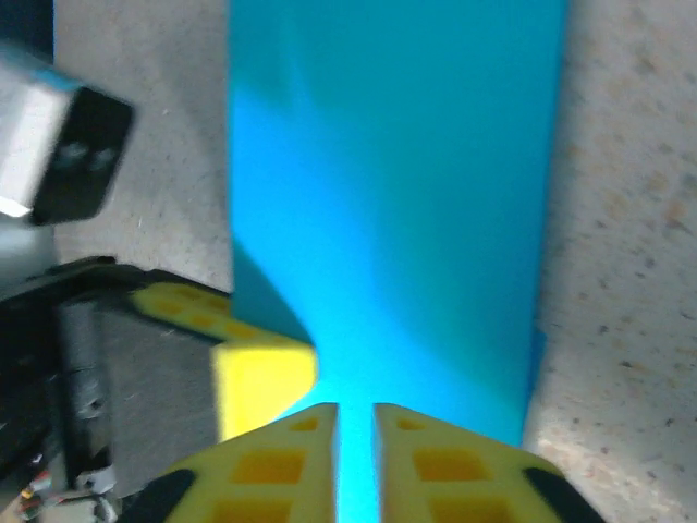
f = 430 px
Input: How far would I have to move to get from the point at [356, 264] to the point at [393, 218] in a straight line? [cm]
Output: 1.9 centimeters
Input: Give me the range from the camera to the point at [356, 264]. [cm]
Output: 13.4 centimeters
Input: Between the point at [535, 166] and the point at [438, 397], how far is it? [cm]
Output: 7.0 centimeters
